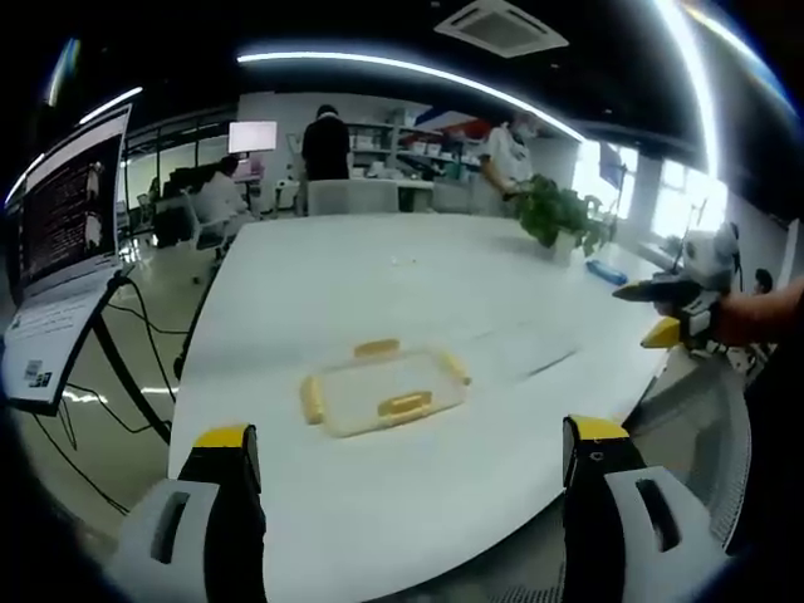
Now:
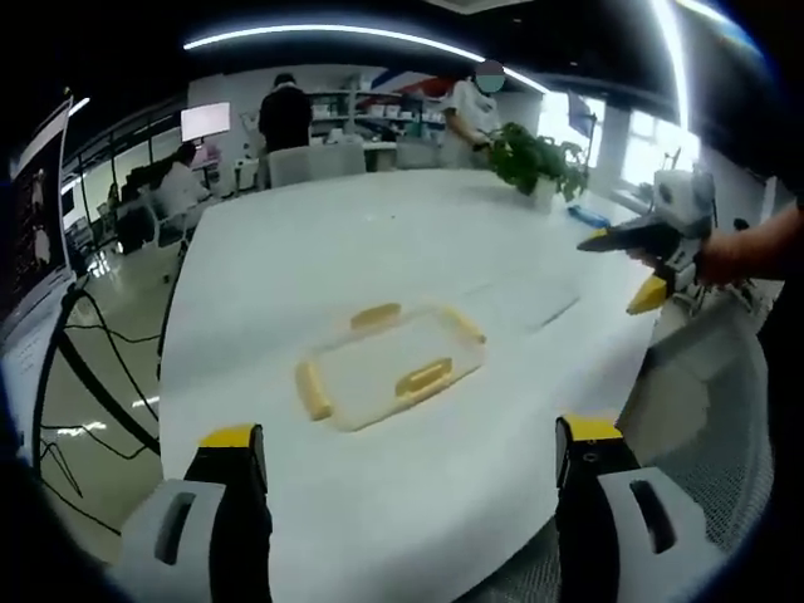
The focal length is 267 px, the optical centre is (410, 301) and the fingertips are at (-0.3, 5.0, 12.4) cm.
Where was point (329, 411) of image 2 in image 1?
[322, 418]
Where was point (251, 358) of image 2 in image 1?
[266, 367]
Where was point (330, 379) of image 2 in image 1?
[329, 395]
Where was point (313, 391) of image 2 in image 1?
[313, 402]
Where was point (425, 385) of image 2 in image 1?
[404, 410]
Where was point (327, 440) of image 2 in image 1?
[318, 443]
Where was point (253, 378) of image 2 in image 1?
[264, 384]
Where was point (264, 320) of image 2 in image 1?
[282, 338]
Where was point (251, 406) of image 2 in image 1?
[257, 406]
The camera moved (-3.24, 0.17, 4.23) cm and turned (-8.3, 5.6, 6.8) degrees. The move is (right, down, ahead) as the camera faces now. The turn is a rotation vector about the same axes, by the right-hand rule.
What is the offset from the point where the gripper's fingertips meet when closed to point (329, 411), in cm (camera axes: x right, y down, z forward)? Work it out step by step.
Match in image 1: (322, 418)
Lens distortion: too large to triangulate
Depth by eye ≈ 21.1 cm
Right of the camera ≈ -7.0 cm
Down from the camera ≈ 9.6 cm
From the fingertips = (right, down, depth) − fingertips = (-7.0, 9.6, 21.1) − (-0.3, 5.0, 12.4) = (-6.7, 4.6, 8.7) cm
Is that point where the fingertips would close? no
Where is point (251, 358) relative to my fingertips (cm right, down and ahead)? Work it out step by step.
Match in image 1: (266, 367)
Lens distortion: too large to triangulate
Depth by eye ≈ 25.8 cm
Right of the camera ≈ -17.9 cm
Down from the camera ≈ 6.5 cm
From the fingertips = (right, down, depth) − fingertips = (-17.9, 6.5, 25.8) − (-0.3, 5.0, 12.4) = (-17.6, 1.5, 13.4) cm
Is that point where the fingertips would close? no
